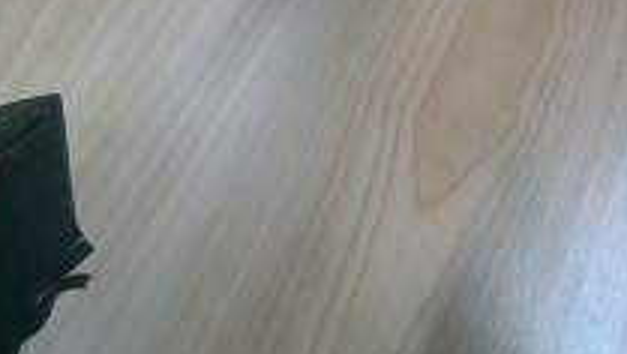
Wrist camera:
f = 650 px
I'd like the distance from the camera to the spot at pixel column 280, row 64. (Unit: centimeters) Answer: Its depth is about 16.5 centimeters.
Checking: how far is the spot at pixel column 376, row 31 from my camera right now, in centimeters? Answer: Around 17.0 centimeters.
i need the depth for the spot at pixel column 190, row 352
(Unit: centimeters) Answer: It's about 13.6 centimeters away.
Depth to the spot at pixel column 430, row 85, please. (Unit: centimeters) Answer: I'd estimate 16.3 centimeters.
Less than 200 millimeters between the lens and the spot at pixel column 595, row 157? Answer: yep
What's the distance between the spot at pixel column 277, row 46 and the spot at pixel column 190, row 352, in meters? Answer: It comes to 0.078 meters.
